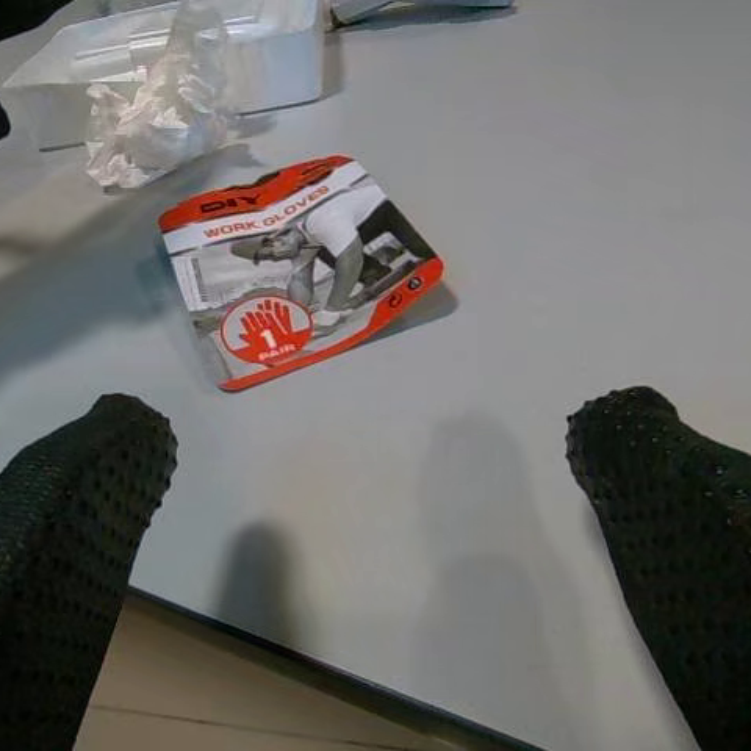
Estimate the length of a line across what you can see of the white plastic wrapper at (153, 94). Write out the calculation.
Physical size: about 6.0 cm
Edge pixels: (90, 96), (226, 93)
Size in pixels = sqrt((226 - 90)^2 + (96 - 93)^2) = 136 px
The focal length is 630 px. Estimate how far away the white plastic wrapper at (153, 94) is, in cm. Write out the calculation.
Distance = focal length * physical size / size in pixels = 630 * 6.0 / 136 = 27.8 cm
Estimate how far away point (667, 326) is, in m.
0.16
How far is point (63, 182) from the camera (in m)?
0.27
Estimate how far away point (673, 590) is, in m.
0.07
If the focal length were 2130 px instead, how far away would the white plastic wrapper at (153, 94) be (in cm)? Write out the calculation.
Distance = focal length * physical size / size in pixels = 2130 * 6.0 / 136 = 94.0 cm
